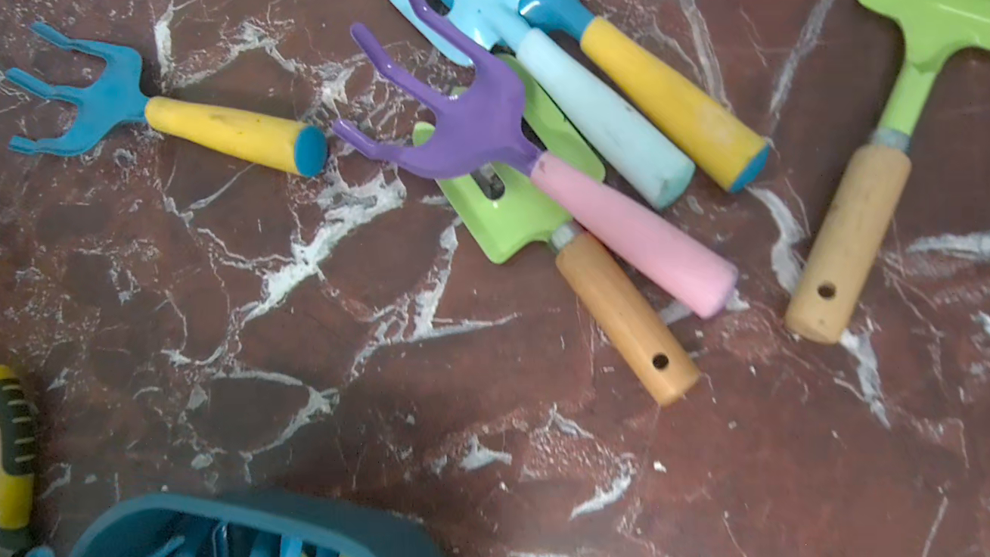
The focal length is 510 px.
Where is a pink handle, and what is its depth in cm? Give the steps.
Pixel: (660, 250)
Edge pixels: (532, 169), (728, 298)
Span in pixels = √((728 − 532)² + (298 − 169)²) = 235 px
True span ≈ 10.2 cm
Distance = focal length × true span ÷ span in pixels = 510 × 10.2 ÷ 235 = 22.1 cm
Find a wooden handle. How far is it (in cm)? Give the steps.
Pixel: (861, 210)
Edge pixels: (807, 338), (887, 146)
Span in pixels = √((887 − 807)² + (338 − 146)²) = 208 px
True span ≈ 8.3 cm
Distance = focal length × true span ÷ span in pixels = 510 × 8.3 ÷ 208 = 20.4 cm
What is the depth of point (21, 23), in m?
0.33
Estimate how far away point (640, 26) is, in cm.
26.0
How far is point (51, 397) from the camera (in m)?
0.30
